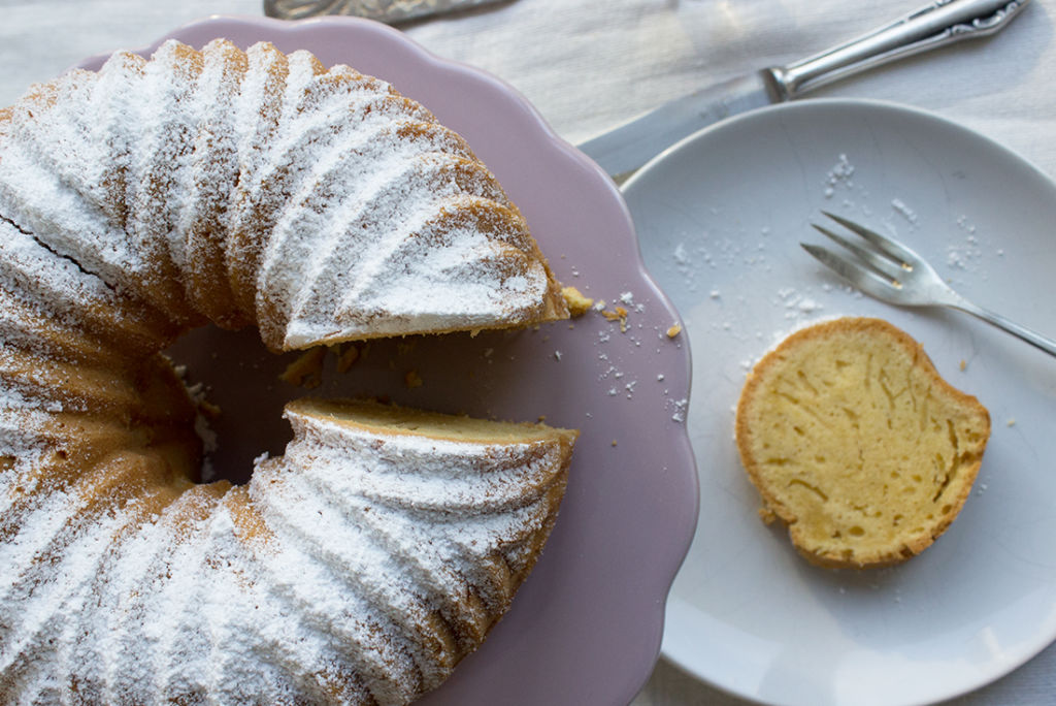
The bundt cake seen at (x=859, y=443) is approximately 0.081 m in width.
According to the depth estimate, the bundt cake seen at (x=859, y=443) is 0.381 m from the camera.
